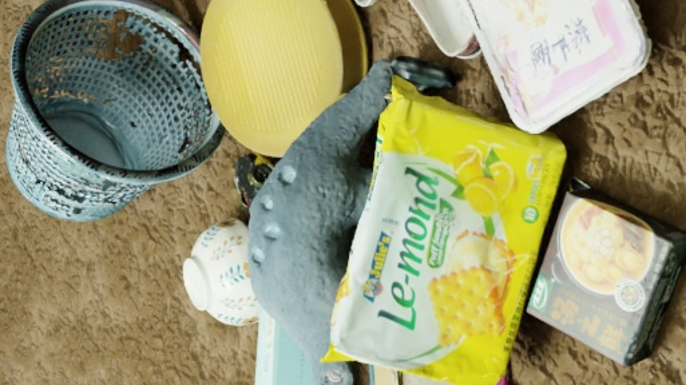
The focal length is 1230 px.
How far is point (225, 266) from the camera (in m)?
1.248
